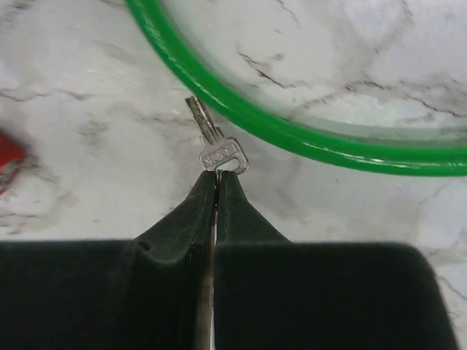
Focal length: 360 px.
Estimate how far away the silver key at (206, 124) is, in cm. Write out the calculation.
True size ≈ 3.4 cm
Opposite edges: (192, 96), (225, 162)
Apparent size = √((225 - 192)² + (162 - 96)²) = 74 px
Distance = focal length · true size / apparent size = 360 · 3.4 / 74 = 16.5 cm
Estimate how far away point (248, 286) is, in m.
0.031
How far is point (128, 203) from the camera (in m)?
0.188
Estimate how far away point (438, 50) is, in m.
0.145
